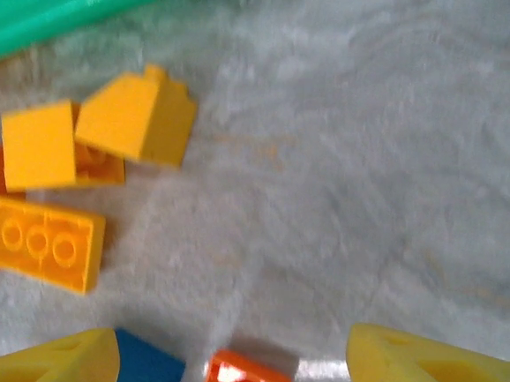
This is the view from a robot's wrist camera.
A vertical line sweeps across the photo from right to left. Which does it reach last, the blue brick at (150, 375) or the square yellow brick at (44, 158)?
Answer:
the square yellow brick
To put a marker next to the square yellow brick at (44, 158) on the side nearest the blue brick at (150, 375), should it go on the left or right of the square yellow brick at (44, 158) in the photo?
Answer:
right
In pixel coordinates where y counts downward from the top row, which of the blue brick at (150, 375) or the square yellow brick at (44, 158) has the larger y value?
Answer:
the blue brick
